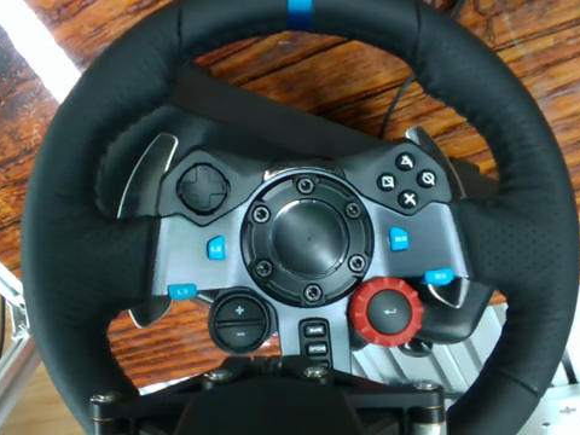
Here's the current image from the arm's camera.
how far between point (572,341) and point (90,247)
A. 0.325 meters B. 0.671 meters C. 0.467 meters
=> C
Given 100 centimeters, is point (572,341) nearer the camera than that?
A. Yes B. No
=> A
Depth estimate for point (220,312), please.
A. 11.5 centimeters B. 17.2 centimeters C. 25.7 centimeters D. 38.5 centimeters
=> C
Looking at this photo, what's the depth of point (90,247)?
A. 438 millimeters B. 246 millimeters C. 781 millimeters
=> B
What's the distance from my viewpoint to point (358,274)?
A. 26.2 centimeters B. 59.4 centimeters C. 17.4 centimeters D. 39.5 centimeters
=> A
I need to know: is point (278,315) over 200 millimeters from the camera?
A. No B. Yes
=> B
